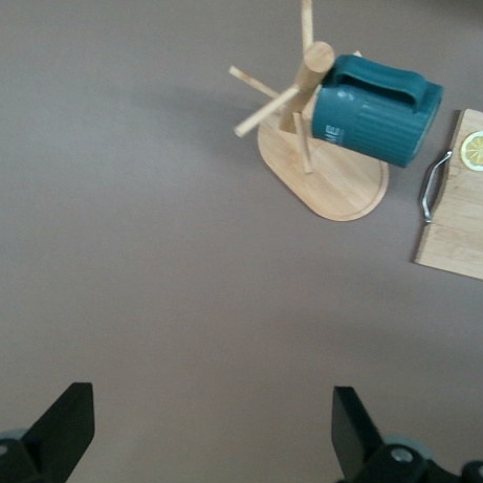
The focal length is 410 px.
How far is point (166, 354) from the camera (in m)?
0.667
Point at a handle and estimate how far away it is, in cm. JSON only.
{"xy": [407, 83], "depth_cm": 32.9}
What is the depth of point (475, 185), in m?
0.606
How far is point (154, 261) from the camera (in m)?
0.646
